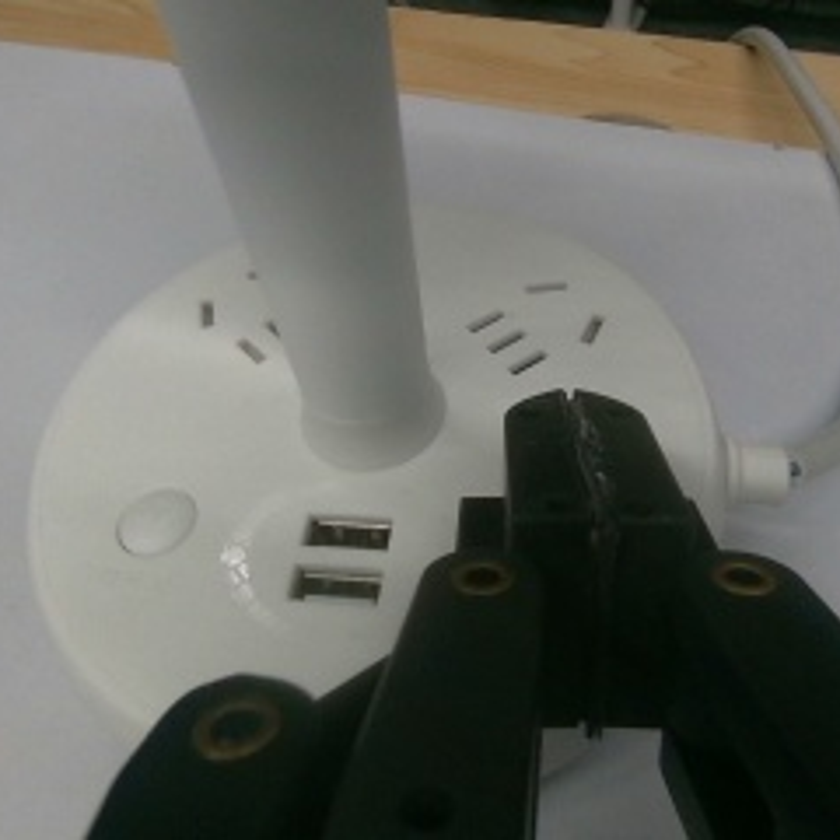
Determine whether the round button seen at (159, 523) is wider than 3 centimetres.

no

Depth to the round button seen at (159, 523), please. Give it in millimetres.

119 millimetres

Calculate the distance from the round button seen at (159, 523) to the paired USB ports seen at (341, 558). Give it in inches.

1.2 inches

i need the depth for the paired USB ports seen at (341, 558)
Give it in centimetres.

11.4 centimetres

